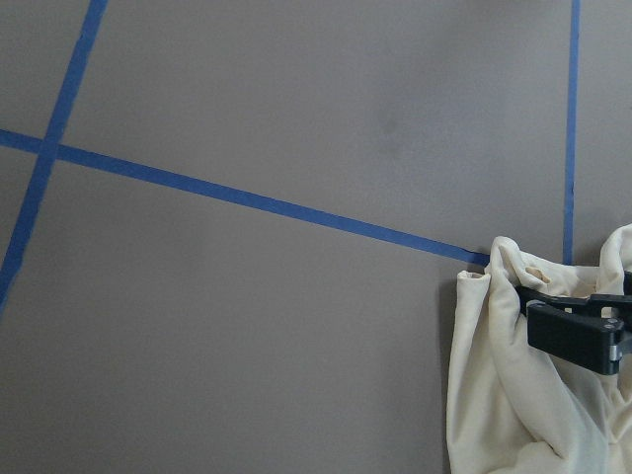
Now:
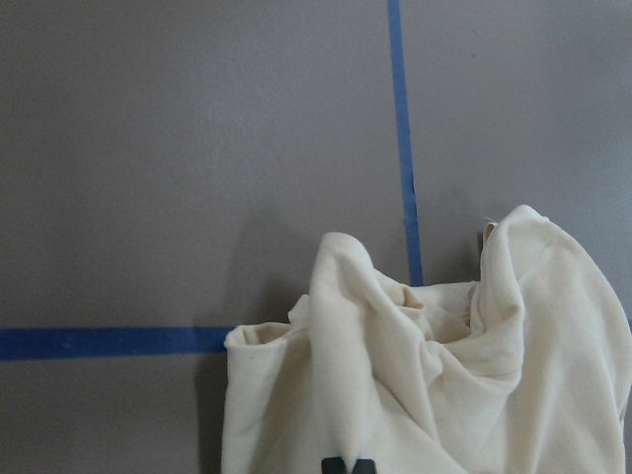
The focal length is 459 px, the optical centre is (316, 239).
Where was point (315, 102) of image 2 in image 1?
[515, 134]
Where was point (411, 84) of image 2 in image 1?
[579, 126]
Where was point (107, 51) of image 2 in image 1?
[415, 103]
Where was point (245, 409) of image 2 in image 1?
[463, 285]
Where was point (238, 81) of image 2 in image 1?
[473, 120]
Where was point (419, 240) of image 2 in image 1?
[572, 225]
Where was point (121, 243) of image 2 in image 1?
[413, 195]
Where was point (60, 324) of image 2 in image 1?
[387, 226]
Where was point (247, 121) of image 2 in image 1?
[476, 142]
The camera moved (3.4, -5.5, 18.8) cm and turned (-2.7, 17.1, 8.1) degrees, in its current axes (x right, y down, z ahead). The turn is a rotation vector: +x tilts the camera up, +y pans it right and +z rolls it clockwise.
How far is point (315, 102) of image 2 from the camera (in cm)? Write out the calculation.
Same point in image 1: (515, 134)
Lens distortion: small
With the camera's turn undone = (515, 134) rotated by (2.7, -17.1, -8.1) degrees = (352, 103)
Disparity in x = 352 - 315 = 37 px
Pixels from centre = 352 - 316 = 36 px
Depth = (focal length * move right - pixels from centre * move ahead) / disparity = (459 * 3.4 - 36 * 18.8) / 37 = (1560.6 - 676.8) / 37 = 883.8 / 37 = 23.9 cm
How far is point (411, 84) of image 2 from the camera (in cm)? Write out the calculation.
Same point in image 1: (579, 126)
Lens distortion: small
With the camera's turn undone = (579, 126) rotated by (2.7, -17.1, -8.1) degrees = (405, 93)
Disparity in y = 93 - 84 = 9 px, too small to triangulate
Depth by eye: about 27.7 cm
